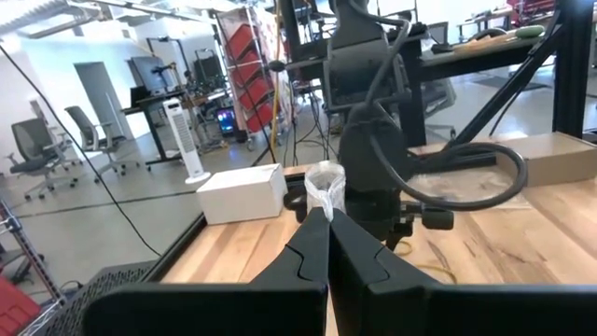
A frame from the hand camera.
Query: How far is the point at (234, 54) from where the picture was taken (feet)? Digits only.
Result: 11.4
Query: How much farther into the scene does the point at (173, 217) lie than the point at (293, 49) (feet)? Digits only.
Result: 5.1
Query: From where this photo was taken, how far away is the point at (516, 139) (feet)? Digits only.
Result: 1.9
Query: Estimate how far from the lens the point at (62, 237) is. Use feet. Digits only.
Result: 8.8
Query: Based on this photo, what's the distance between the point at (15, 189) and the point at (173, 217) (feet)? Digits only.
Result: 9.8
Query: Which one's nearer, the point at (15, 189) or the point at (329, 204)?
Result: point at (329, 204)
